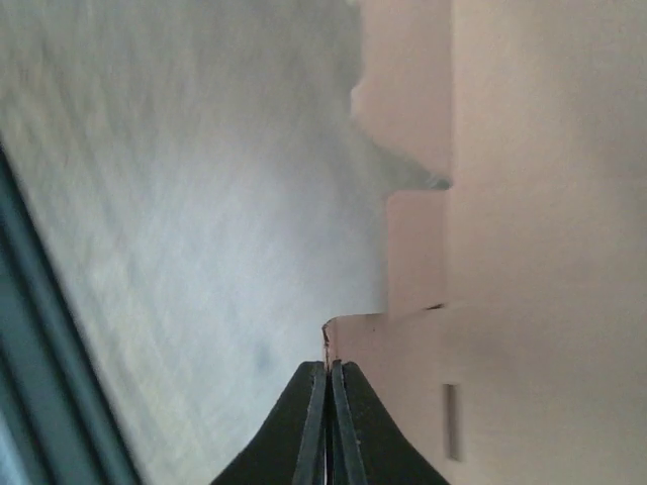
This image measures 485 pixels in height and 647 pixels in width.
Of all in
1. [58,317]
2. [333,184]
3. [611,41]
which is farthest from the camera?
[58,317]

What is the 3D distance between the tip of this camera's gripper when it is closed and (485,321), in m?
0.074

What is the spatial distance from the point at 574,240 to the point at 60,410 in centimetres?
25.5

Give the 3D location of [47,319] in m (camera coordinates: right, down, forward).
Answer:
(-0.149, 0.042, 0.211)

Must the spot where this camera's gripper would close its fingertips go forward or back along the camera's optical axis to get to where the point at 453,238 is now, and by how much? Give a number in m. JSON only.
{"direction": "forward", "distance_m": 0.049}

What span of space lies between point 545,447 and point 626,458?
24 millimetres

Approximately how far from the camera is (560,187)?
13.1 cm

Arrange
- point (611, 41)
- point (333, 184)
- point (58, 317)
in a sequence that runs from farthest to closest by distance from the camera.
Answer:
point (58, 317) > point (333, 184) > point (611, 41)

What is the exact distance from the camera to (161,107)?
0.670 feet

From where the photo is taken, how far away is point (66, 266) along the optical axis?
21.3 cm

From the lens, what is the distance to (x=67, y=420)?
8.22 inches

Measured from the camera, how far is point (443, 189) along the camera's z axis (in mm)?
145

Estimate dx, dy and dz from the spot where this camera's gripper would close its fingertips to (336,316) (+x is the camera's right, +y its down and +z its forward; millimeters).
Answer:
(5, 2, 96)

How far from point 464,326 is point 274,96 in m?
0.138

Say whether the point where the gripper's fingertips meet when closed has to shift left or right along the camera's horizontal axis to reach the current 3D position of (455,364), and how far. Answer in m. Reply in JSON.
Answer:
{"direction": "right", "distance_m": 0.048}

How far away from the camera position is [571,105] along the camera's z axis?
12.7 centimetres

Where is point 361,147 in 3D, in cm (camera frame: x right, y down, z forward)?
(1.9, -4.6, 18.9)

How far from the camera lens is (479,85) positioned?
13.7 cm

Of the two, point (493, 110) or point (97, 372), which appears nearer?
point (493, 110)

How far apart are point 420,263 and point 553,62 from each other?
0.080m

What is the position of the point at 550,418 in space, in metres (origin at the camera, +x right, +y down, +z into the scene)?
(0.080, 0.062, 0.137)

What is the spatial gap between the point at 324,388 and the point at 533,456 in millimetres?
108

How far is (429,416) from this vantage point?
0.148 meters

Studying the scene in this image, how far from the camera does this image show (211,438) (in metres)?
0.201

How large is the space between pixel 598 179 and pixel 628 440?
8.7 centimetres

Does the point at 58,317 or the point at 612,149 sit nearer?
the point at 612,149

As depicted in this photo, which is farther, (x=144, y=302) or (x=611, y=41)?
(x=144, y=302)
